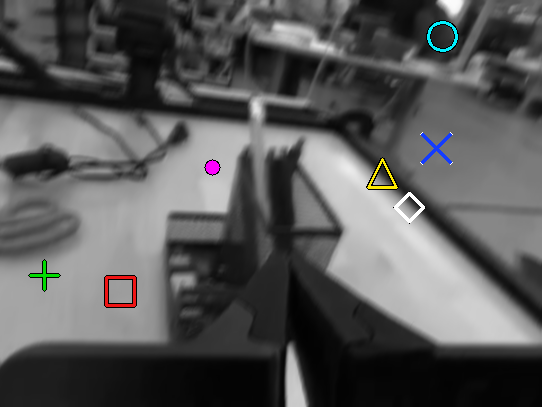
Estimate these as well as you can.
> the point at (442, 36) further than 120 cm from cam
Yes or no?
yes
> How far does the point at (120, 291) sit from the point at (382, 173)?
44.4 cm
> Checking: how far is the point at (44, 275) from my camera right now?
27.0 cm
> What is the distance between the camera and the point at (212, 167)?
48.1 cm
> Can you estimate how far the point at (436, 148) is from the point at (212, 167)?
363.3 cm
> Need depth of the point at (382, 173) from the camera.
59.1 cm
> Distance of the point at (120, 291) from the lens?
27.7 cm
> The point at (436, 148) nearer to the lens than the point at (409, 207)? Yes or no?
no
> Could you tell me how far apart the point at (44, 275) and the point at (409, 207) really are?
44.8 cm
